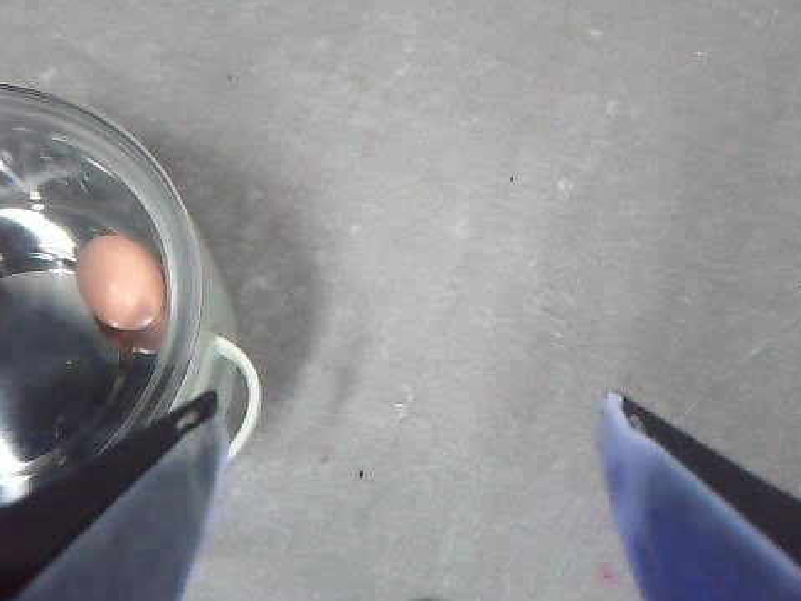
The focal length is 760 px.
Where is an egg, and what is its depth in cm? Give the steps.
Location: (120, 275)
Opposite edges: (121, 234), (121, 330)
Apparent span = 330 - 234 = 96 px
Actual span ≈ 5.3 cm
Distance = focal length * actual span / apparent span = 760 * 5.3 / 96 = 42.0 cm
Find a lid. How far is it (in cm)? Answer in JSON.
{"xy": [34, 261], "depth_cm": 46.1}
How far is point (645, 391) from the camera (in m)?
0.504
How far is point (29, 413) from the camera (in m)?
0.404
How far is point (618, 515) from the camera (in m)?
0.121
